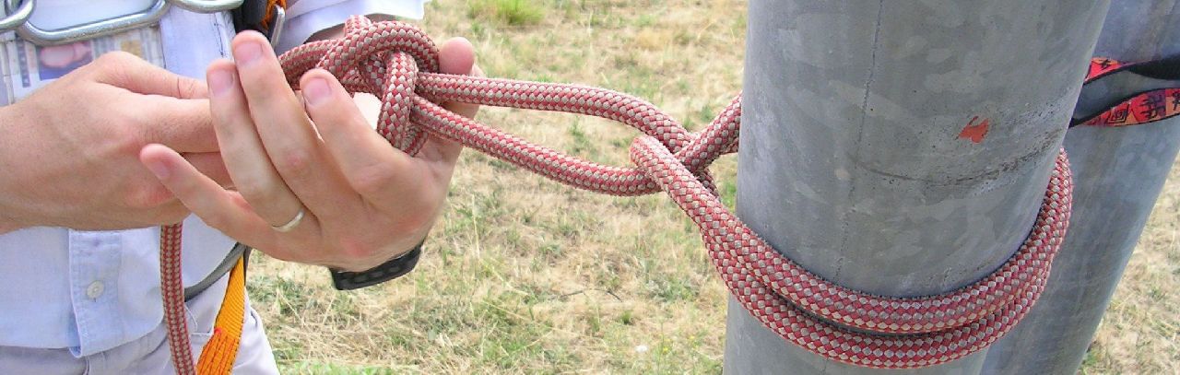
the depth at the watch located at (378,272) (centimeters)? About 55.3 centimeters from the camera.
